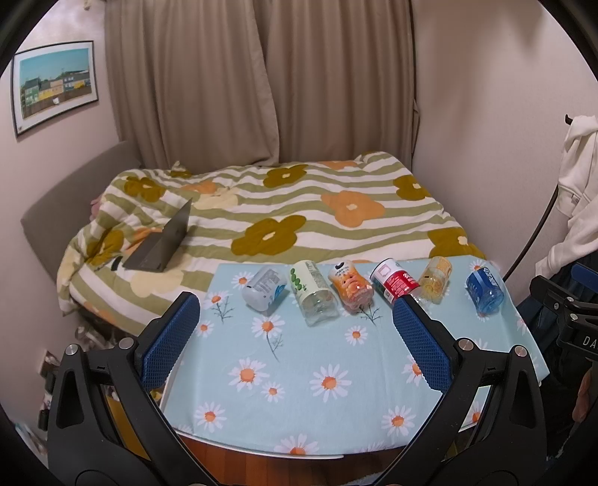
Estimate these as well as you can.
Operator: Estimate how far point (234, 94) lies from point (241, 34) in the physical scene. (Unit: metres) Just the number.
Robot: 0.425
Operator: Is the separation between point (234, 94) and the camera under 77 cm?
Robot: no
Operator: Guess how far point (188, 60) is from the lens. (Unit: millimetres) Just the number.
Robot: 1126
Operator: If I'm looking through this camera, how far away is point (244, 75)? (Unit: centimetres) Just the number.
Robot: 120.5
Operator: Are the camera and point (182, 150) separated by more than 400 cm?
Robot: no
